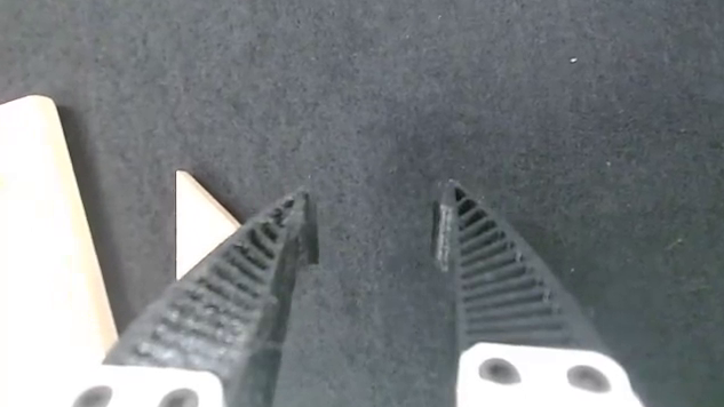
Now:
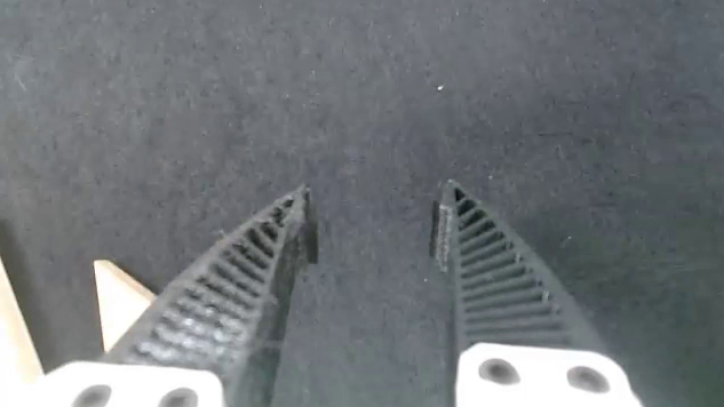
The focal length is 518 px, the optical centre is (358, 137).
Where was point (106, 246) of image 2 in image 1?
[188, 157]
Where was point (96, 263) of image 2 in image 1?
[178, 173]
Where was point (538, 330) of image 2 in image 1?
on the gripper
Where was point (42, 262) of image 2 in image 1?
[115, 161]
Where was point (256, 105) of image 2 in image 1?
[371, 40]
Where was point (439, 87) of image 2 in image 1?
[575, 58]
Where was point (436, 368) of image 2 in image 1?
hidden
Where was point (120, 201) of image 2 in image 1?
[208, 114]
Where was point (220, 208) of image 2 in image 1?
[314, 141]
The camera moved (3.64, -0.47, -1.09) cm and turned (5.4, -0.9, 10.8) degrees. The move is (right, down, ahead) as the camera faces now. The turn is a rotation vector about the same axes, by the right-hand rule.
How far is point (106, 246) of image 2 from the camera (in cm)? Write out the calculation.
Same point in image 1: (188, 157)
Lens distortion: small
With the camera's turn undone = (188, 157) rotated by (-5.4, 0.9, -10.8) degrees = (207, 237)
Shift in x = 207 − 106 = 101 px
Pixels from centre = 207 − 358 = -151 px
Depth = (focal length × move right − pixels from centre × move ahead) / shift = (518 × 3.64 − (-151) × (-1.09)) / 101 = (1885.52 − 164.59) / 101 = 1720.93 / 101 = 17.0 cm
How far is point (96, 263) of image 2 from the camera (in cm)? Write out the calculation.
Same point in image 1: (178, 173)
Lens distortion: small
With the camera's turn undone = (178, 173) rotated by (-5.4, 0.9, -10.8) degrees = (199, 255)
Shift in x = 199 − 96 = 103 px
Pixels from centre = 199 − 358 = -159 px
Depth = (focal length × move right − pixels from centre × move ahead) / shift = (518 × 3.64 − (-159) × (-1.09)) / 103 = (1885.52 − 173.31) / 103 = 1712.21 / 103 = 16.6 cm
